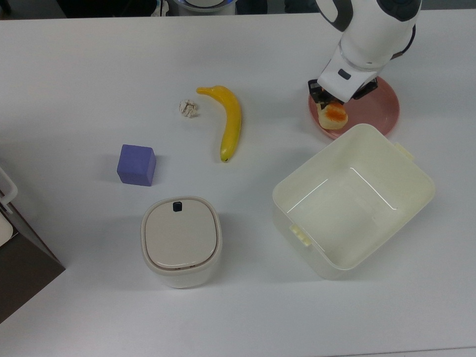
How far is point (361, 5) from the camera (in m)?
0.63
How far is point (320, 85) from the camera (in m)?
0.85
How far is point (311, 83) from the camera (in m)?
0.85
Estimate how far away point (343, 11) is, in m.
0.66
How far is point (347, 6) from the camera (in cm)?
65.1
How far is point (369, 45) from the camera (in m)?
0.66
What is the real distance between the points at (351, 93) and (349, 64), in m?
0.05
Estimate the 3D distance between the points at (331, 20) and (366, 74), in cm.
10.6
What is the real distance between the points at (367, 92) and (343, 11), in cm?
25.6
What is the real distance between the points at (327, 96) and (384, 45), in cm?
23.9
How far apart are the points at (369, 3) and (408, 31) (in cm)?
7.3
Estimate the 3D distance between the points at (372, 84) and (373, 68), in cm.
15.1
